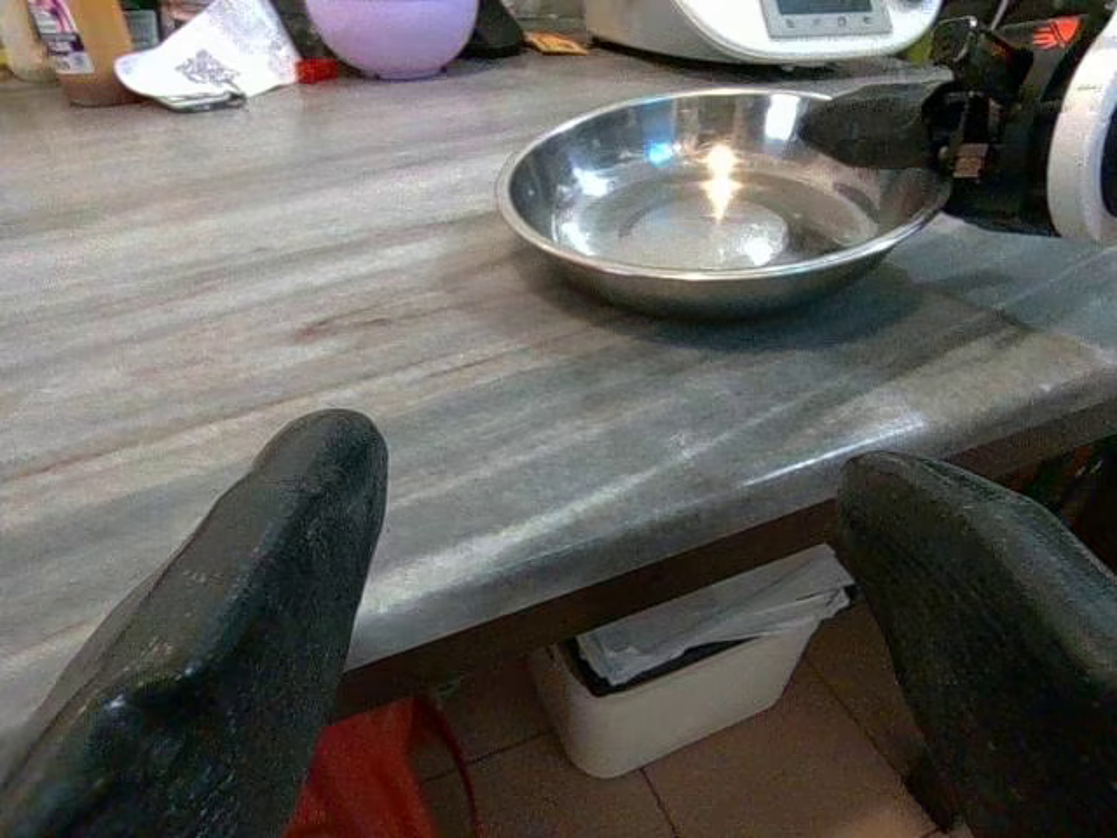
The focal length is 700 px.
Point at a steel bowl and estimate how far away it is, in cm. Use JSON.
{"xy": [685, 205], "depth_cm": 29.4}
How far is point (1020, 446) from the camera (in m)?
0.216
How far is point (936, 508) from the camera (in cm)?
7.7
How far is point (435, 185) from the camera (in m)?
0.345
